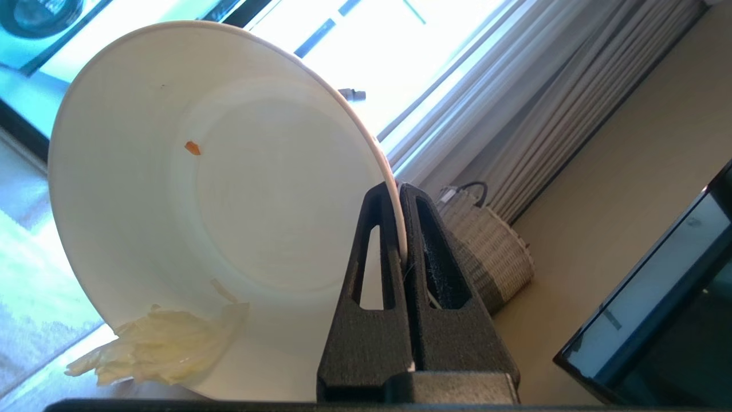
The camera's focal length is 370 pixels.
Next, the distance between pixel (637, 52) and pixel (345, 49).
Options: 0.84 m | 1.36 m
1.36 m

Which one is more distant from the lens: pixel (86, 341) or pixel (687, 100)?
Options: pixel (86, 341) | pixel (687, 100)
pixel (687, 100)

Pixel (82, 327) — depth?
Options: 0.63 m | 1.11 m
1.11 m

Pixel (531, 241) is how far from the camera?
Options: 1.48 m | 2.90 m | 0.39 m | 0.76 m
1.48 m

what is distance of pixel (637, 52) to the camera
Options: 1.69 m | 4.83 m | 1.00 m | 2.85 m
1.69 m

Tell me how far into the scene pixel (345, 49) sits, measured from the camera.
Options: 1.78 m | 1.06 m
1.78 m

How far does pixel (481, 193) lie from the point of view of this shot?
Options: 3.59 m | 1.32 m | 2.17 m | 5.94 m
1.32 m

